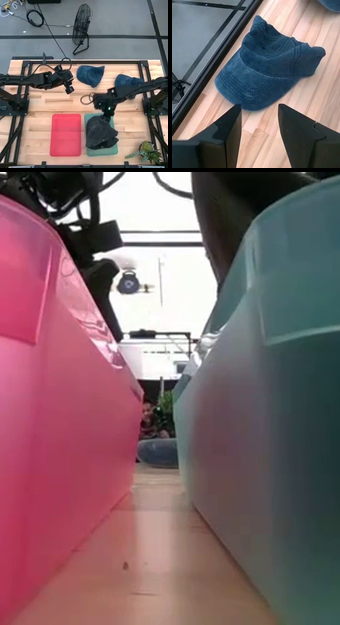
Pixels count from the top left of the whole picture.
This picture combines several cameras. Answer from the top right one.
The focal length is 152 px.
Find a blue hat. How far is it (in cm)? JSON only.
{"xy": [269, 64], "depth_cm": 27.7}
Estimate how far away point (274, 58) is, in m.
0.272
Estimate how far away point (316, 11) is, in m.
0.362
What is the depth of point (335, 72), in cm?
27.9
